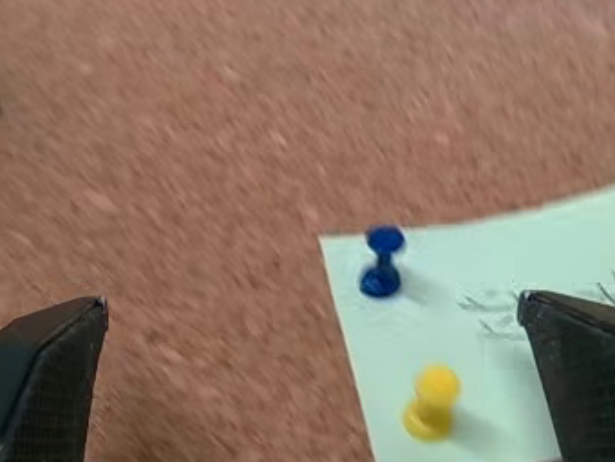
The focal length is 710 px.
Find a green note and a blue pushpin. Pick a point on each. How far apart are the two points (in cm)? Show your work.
Green note: pixel (507, 381), depth ≈ 11.7 cm
Blue pushpin: pixel (380, 263), depth ≈ 12.6 cm
Offset in the image plane ≈ 2.7 cm
Depth offset = 12.6 - 11.7 = 0.9 cm
Distance = √(offset in the image plane² + depth offset²) = √(2.7² + 0.9²) = 2.8 cm
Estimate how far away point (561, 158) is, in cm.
15.2
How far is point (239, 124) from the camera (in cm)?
16.0
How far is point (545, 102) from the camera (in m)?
0.164
